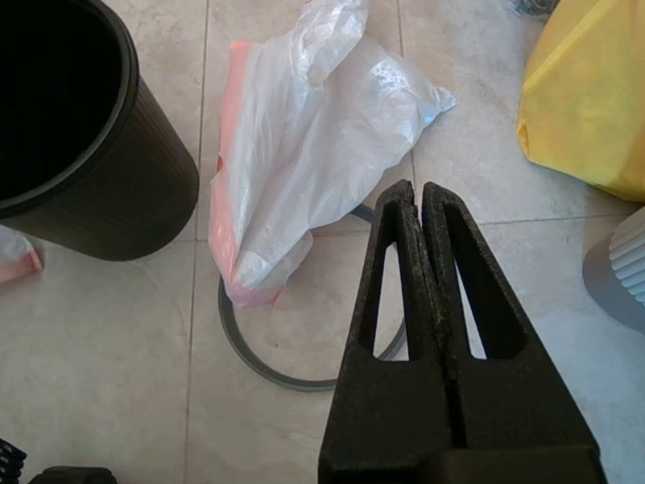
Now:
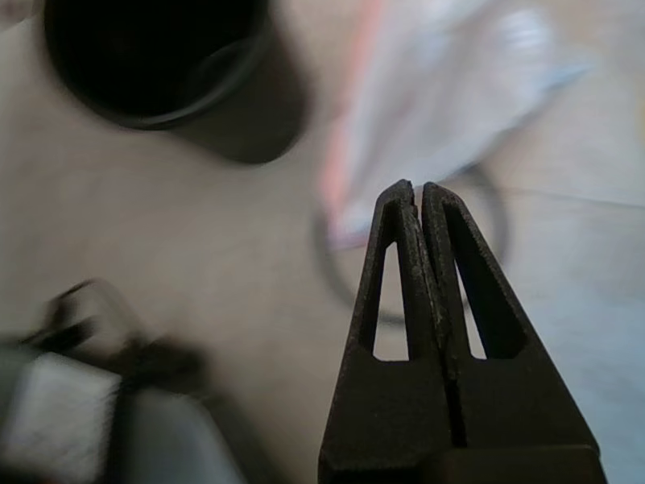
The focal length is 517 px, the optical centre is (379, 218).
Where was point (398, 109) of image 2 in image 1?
[279, 157]
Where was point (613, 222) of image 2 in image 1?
[512, 239]
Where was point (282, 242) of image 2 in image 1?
[185, 329]
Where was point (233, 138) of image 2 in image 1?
[111, 220]
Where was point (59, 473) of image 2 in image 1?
out of view
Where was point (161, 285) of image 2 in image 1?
[49, 409]
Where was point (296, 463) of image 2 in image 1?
out of view
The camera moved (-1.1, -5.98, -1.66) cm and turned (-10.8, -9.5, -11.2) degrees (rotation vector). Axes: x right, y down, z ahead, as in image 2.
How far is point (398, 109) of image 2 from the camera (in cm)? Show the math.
Match in image 1: (279, 157)
Lens distortion: small
Corrected for the turn = (279, 157) rotated by (10.8, 9.5, 11.2) degrees = (387, 46)
Shift in y = 46 - 109 = -63 px
Pixels from centre = 46 - 218 = -172 px
Depth = (focal length * move down - pixels from centre * move ahead) / shift = (517 * (-5.98) - (-172) * (-1.66)) / (-63) = (-3091.66 - 285.52) / (-63) = -3377.18 / (-63) = 53.6 cm
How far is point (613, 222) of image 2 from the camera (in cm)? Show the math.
Match in image 1: (512, 239)
Lens distortion: small
Corrected for the turn = (512, 239) rotated by (10.8, 9.5, 11.2) degrees = (612, 176)
Shift in y = 176 - 222 = -46 px
Pixels from centre = 176 - 218 = -42 px
Depth = (focal length * move down - pixels from centre * move ahead) / shift = (517 * (-5.98) - (-42) * (-1.66)) / (-46) = (-3091.66 - 69.72) / (-46) = -3161.38 / (-46) = 68.7 cm
